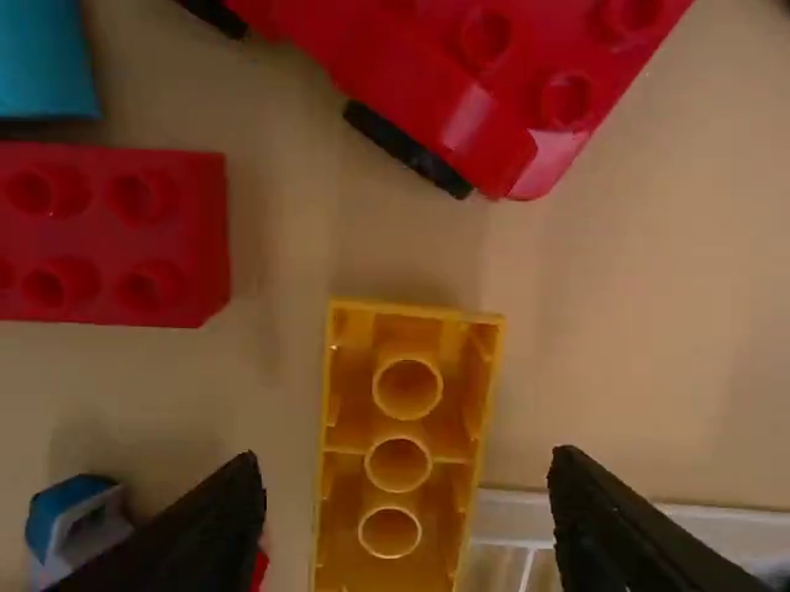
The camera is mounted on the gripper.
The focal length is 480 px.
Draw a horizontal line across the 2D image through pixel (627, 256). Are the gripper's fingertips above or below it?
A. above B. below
B

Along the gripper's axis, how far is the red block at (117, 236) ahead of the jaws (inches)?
0.6 in

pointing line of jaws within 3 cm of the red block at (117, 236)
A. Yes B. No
B

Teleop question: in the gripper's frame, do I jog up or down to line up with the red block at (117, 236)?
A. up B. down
A

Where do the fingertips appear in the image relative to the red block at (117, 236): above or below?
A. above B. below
B

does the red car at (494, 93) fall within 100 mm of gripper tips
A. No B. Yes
B

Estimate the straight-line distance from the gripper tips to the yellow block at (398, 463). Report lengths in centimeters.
0.5 cm

